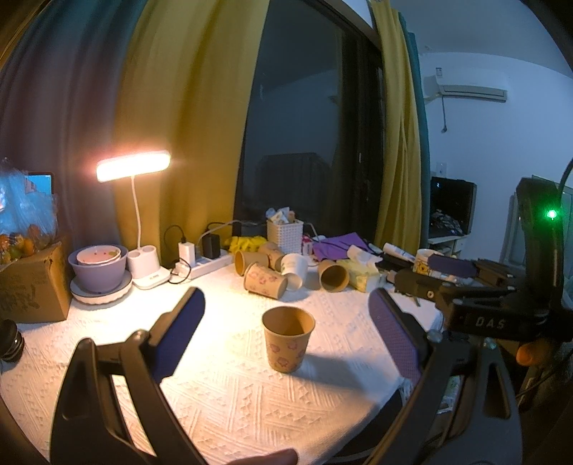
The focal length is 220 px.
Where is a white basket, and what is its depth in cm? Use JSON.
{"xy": [287, 236], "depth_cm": 72.0}
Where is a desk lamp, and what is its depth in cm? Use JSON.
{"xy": [146, 270], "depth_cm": 47.9}
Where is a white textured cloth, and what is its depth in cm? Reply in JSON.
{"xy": [237, 409], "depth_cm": 20.1}
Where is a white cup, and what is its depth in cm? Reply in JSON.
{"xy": [293, 264], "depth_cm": 53.8}
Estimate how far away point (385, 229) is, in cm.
122.5
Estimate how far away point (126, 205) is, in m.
0.435
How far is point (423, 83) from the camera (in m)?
1.623
